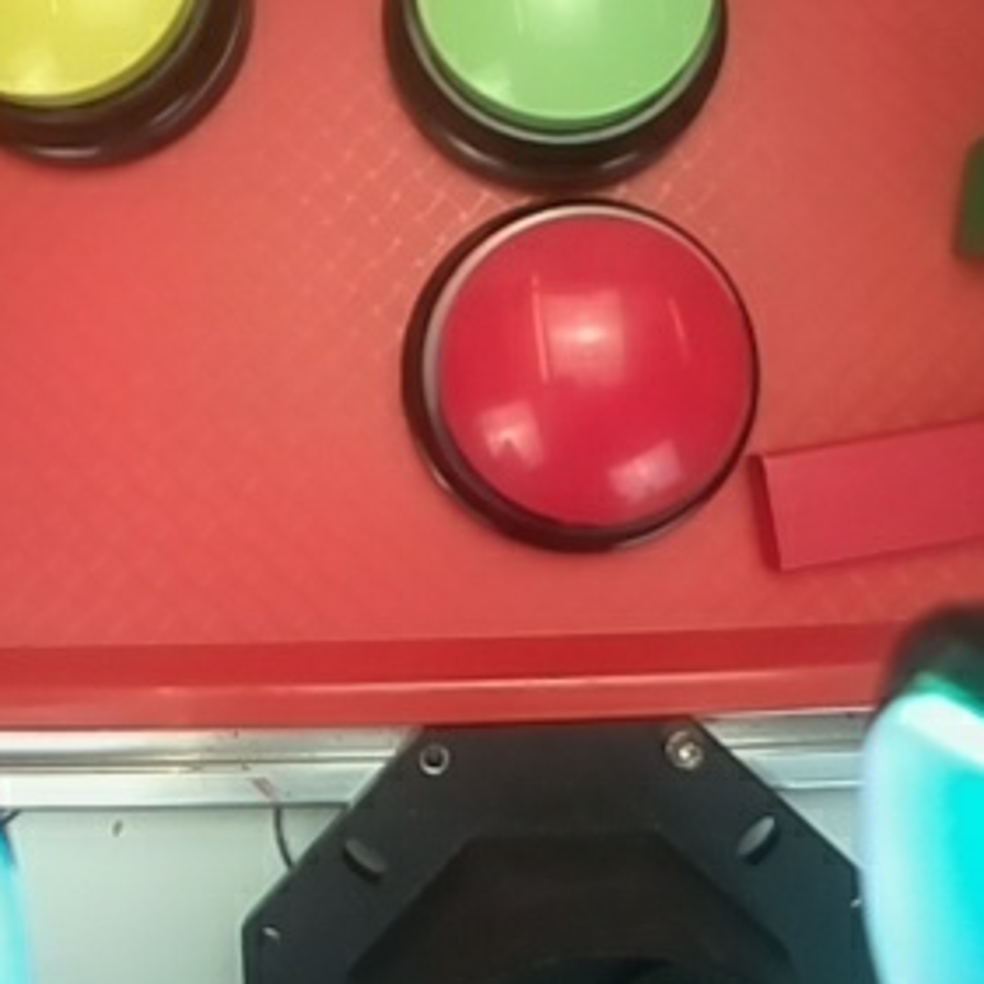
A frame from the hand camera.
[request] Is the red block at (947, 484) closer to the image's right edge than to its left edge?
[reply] yes
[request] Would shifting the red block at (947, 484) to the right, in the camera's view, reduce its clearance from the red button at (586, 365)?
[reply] no
